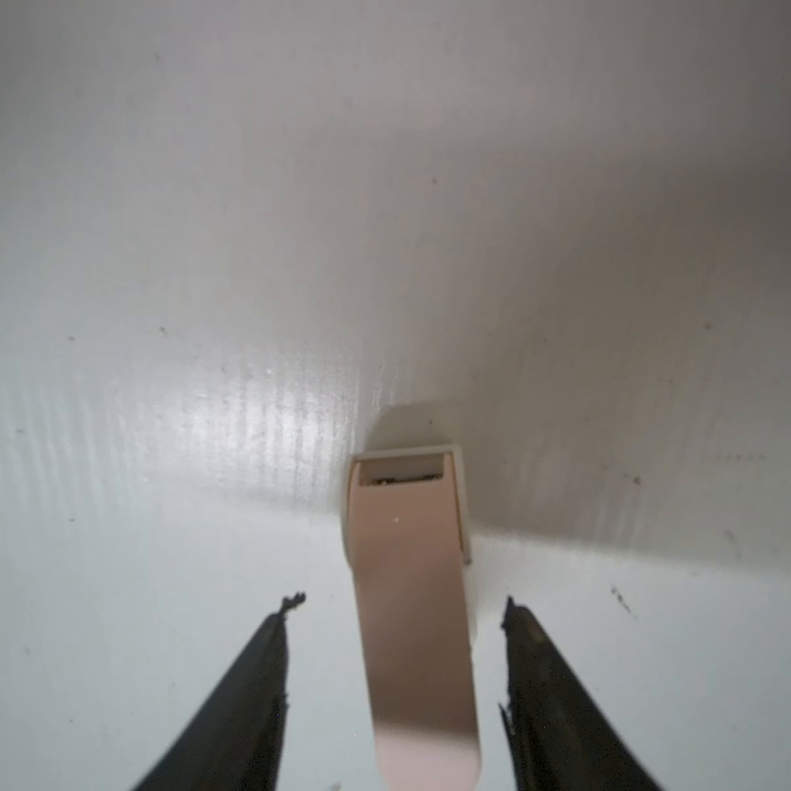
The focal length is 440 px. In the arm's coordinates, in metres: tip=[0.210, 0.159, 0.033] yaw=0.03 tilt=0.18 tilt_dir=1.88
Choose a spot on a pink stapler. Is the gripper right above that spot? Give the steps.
Pink stapler: pixel (407, 548)
Where the gripper would land: (392, 640)
Gap right in the picture ≈ 0.004 m
Gap up in the picture ≈ 0.023 m
Picture right, in the arm's axes = (cos(yaw), sin(yaw)) = (cos(0.03), sin(0.03)) = (1.000, 0.030)
Picture up, in the arm's axes = (-sin(yaw), cos(yaw)) = (-0.030, 1.000)
Move = gap right × picture right + gap up × picture up = 0.004 × (1.000, 0.030) + 0.023 × (-0.030, 1.000) = (0.003, 0.023) m
Target = tip + move = (0.210, 0.159) + (0.003, 0.023) = (0.213, 0.182) m
Length of the move = √(0.003² + 0.023²) = 0.023 m
Lined up (within 0.02 m)? 0.023 ≥ 0.02, so no
